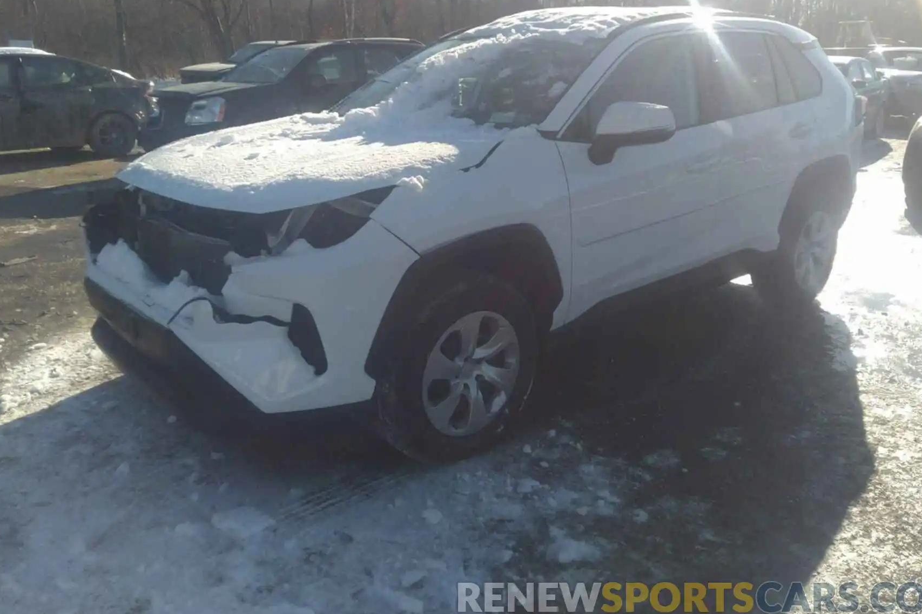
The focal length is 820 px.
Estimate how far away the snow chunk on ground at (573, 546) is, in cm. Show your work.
Endpoints: (550, 533), (600, 557)
Real size ~ 19.5 cm
Size in pixels = sqrt((600 - 550)**2 + (557 - 533)**2) = 55 px
Depth = focal length * real size / size in pixels = 820 * 19.5 / 55 = 290.7 cm
